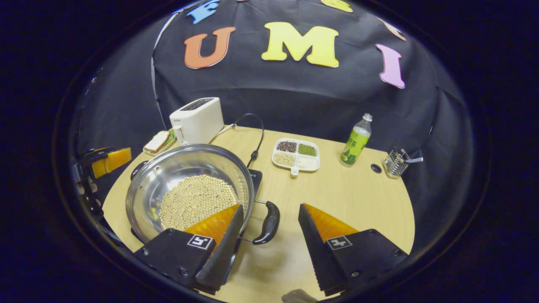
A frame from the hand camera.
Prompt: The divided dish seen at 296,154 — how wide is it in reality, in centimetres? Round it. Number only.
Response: 16

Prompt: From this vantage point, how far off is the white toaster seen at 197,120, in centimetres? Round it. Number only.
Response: 38

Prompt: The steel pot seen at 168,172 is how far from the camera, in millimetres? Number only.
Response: 262

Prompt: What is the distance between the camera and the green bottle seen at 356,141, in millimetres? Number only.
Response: 362

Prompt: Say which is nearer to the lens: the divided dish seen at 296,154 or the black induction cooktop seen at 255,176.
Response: black induction cooktop

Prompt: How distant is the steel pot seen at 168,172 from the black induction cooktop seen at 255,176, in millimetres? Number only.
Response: 225

